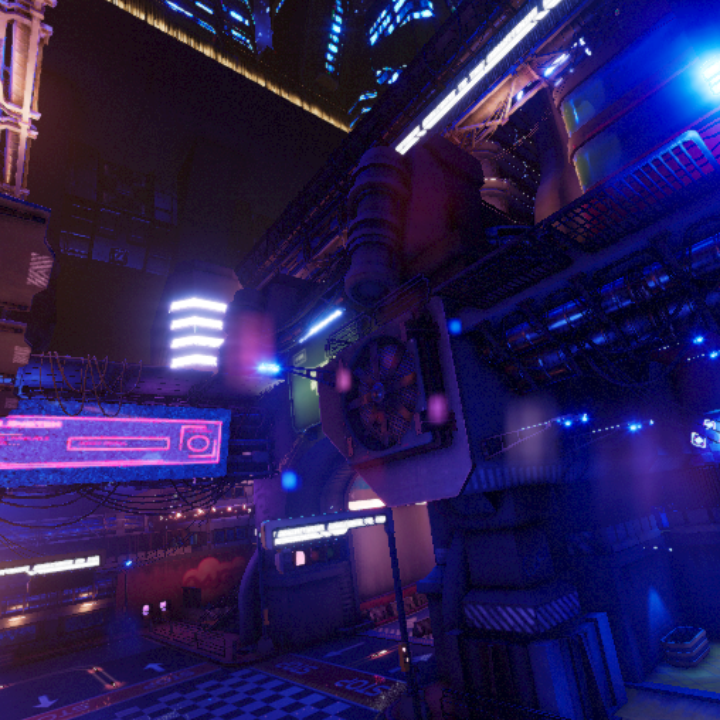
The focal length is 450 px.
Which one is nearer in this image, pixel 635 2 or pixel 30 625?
pixel 635 2

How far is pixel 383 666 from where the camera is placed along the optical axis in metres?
21.3

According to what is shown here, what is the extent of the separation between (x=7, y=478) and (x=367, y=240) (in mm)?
20911

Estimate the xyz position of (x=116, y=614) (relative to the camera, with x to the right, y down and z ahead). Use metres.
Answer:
(-22.28, 23.55, 41.45)

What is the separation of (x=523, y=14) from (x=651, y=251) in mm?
36478

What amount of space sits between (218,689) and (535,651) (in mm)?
17144

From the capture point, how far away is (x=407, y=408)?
547 inches

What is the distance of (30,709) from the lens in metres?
23.2

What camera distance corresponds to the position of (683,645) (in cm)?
1526

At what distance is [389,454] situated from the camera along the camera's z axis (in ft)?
45.8

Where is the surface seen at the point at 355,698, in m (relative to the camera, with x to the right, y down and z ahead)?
(-0.18, 14.13, 17.97)

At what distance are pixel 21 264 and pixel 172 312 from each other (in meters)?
52.0

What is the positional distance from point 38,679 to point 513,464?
113 feet

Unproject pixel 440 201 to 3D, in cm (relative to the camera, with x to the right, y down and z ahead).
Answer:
(443, -848, 2509)

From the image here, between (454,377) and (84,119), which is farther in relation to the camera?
(84,119)

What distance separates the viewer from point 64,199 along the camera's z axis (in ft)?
244

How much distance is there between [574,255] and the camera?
11400 millimetres

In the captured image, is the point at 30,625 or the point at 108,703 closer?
the point at 108,703

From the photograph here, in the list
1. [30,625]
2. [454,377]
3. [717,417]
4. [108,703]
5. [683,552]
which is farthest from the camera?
[30,625]

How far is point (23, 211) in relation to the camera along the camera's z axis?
26.8 feet

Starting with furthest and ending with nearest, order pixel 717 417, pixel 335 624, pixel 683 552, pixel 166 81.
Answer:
1. pixel 166 81
2. pixel 335 624
3. pixel 717 417
4. pixel 683 552

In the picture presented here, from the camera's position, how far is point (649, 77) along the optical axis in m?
30.4

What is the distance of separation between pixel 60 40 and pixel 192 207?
25.4m
